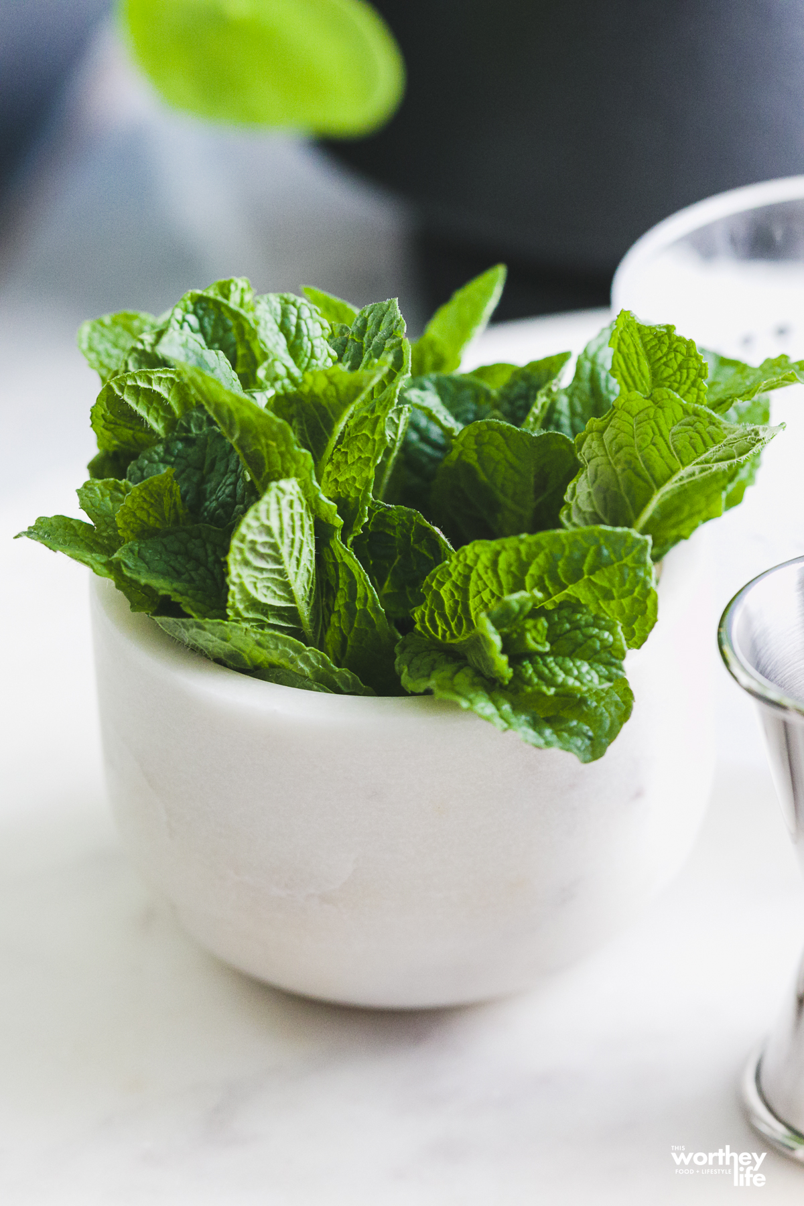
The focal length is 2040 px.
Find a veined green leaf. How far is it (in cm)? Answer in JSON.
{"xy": [263, 654], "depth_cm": 33.1}
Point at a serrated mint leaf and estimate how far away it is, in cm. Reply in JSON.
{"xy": [539, 684], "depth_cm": 32.2}
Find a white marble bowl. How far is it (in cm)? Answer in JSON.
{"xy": [396, 817], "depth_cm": 33.3}
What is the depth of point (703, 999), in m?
0.378
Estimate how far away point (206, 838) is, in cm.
34.7
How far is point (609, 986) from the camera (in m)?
0.383
